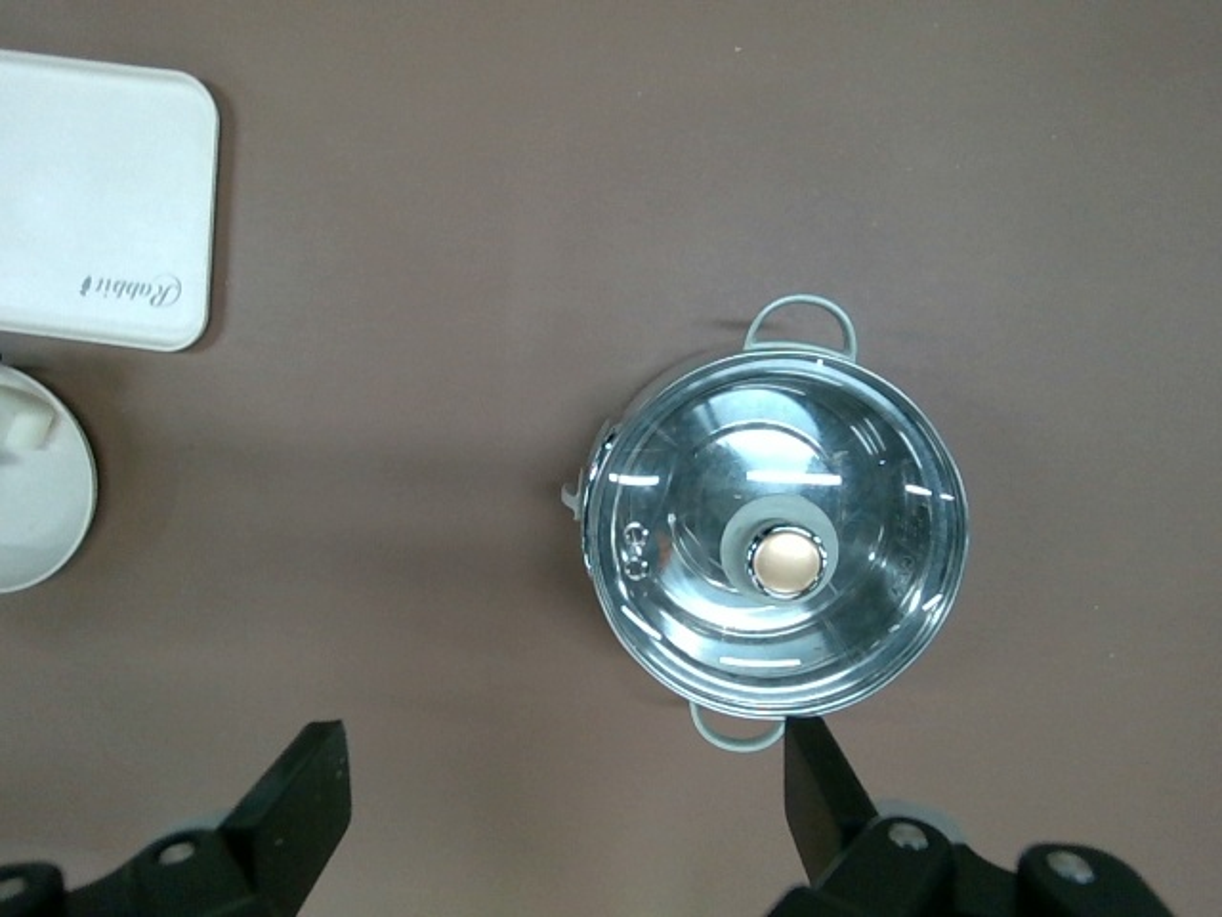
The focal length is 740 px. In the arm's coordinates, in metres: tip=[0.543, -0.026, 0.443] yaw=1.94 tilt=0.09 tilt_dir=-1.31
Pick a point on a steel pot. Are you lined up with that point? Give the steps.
Steel pot: at (770, 507)
Going straight down, the gripper lands at: (641, 488)
Gap right in the image ≈ 0.081 m
Gap up in the image ≈ 0.001 m
Image right, in the arm's axes = (cos(yaw), sin(yaw)) = (cos(1.94), sin(1.94)) = (-0.361, 0.933)
Image up, in the arm's axes = (-sin(yaw), cos(yaw)) = (-0.933, -0.361)
Move = gap right × image right + gap up × image up = 0.081 × (-0.361, 0.933) + 0.001 × (-0.933, -0.361) = (-0.030, 0.075) m
Target = tip + move = (0.543, -0.026) + (-0.030, 0.075) = (0.513, 0.049) m
Distance to move = √((-0.030)² + 0.075²) = 0.081 m
Lined up (within 0.02 m)? 0.081 ≥ 0.02, so no
